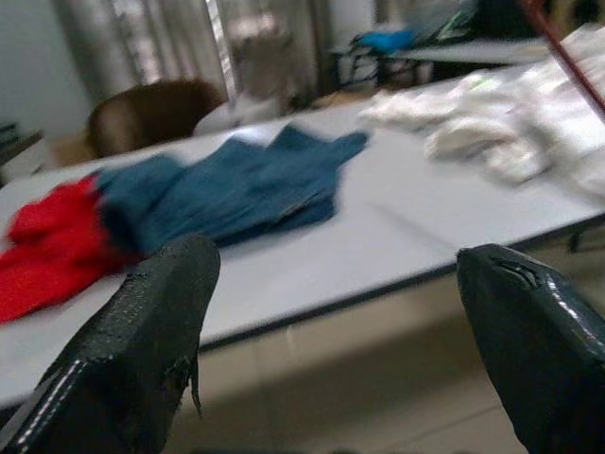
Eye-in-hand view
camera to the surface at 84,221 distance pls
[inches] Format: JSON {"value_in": 17.5}
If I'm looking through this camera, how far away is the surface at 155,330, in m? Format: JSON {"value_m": 0.065}
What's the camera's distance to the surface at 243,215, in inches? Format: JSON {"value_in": 16.3}
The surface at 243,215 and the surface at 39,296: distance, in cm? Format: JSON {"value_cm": 21.0}
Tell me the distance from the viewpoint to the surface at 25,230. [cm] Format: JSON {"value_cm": 44.3}
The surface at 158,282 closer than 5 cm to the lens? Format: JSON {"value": false}
